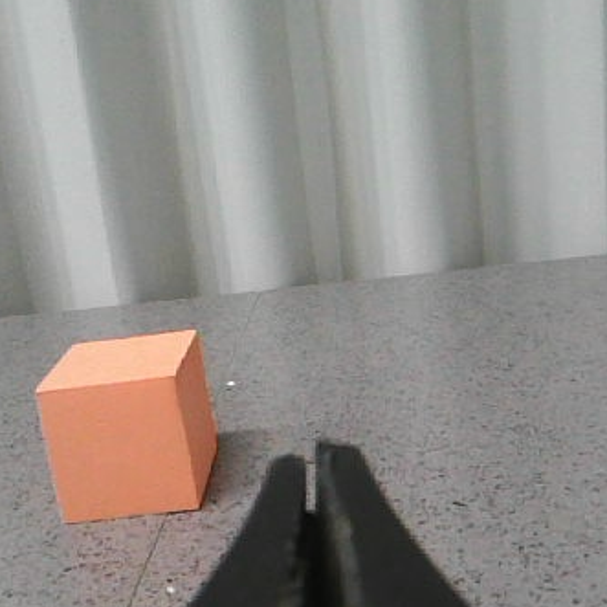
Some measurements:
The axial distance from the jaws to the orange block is 23.7 cm.
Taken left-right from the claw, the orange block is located 7.7 cm left.
